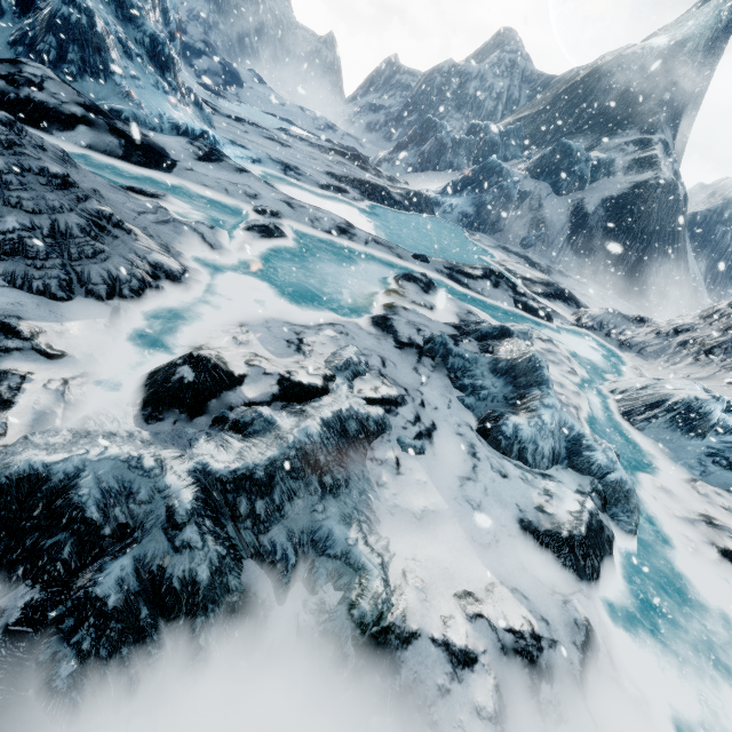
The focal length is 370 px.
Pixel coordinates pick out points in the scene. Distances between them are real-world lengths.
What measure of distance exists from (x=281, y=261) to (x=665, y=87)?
5823 centimetres

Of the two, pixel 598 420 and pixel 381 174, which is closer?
pixel 598 420

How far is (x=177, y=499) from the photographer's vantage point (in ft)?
9.85

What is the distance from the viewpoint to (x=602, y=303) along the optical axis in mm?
25672

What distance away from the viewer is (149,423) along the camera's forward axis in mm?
3855

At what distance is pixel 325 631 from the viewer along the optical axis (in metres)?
3.04

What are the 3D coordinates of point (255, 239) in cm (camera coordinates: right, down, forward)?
(-292, -335, 969)

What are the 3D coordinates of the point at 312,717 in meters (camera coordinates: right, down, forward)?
(-0.40, 2.64, 2.75)

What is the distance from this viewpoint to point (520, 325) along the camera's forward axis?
9203 millimetres

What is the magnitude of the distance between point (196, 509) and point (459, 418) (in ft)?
14.9

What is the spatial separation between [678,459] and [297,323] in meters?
9.38

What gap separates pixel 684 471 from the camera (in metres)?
8.43

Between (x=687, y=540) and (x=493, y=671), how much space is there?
17.4 ft

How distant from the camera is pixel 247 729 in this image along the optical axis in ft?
8.54

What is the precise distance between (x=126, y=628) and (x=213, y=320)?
15.0 ft

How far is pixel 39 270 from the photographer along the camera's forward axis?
487 cm

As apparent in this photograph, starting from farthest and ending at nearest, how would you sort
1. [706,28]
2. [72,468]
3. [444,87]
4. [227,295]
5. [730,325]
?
[444,87] > [706,28] > [730,325] > [227,295] > [72,468]

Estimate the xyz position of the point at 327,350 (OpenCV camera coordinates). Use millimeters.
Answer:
(-662, -267, 6324)

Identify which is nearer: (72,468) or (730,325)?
(72,468)

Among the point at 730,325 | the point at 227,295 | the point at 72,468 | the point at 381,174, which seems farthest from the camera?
the point at 381,174

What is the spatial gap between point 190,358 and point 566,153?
145 ft

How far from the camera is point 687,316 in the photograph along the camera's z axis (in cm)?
1736

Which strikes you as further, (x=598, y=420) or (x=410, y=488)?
(x=598, y=420)
